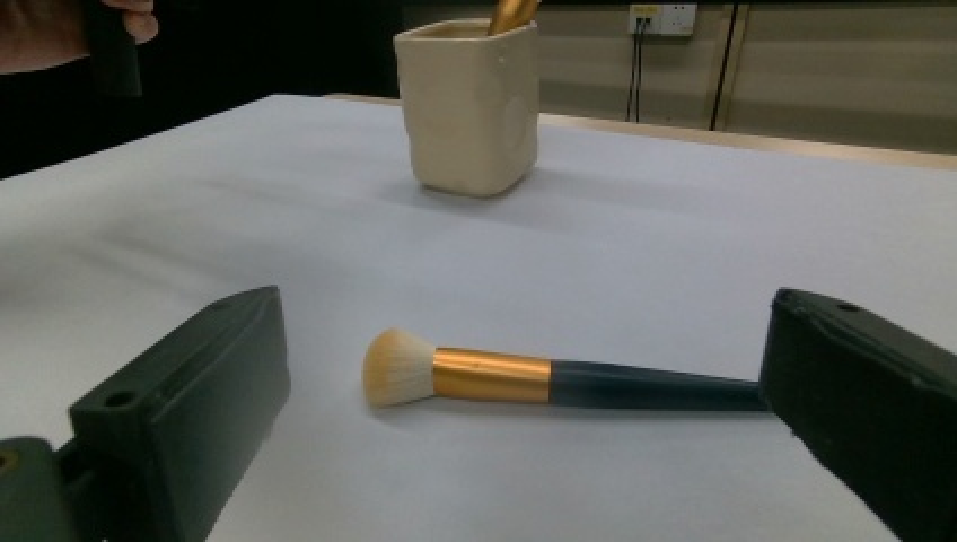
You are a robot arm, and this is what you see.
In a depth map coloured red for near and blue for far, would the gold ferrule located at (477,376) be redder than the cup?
Yes.
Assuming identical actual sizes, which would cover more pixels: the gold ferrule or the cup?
The gold ferrule.
